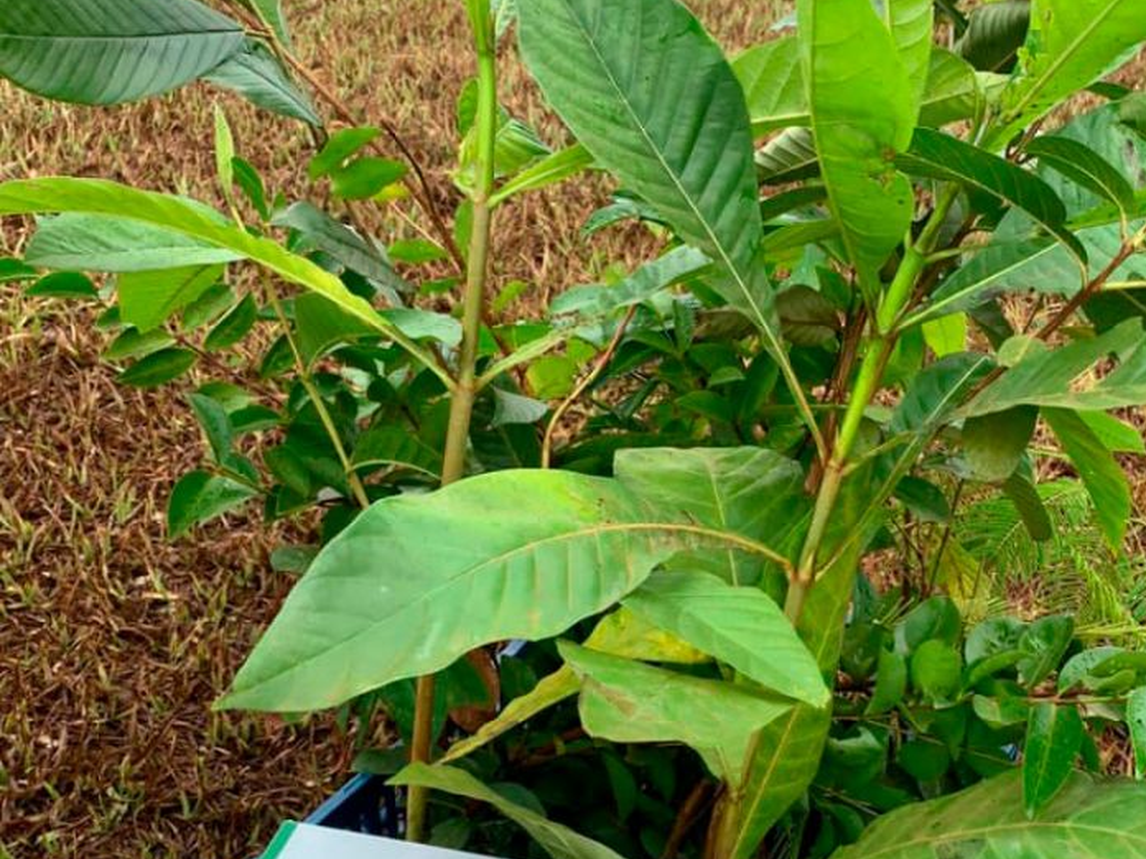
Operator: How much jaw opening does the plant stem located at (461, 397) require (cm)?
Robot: 1.1 cm
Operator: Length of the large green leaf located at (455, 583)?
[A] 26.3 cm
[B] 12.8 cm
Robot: A
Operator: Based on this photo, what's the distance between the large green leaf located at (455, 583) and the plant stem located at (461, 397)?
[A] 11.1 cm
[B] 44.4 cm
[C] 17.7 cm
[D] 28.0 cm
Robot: D
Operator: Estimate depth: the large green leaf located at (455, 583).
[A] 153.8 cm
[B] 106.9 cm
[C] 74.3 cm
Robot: B
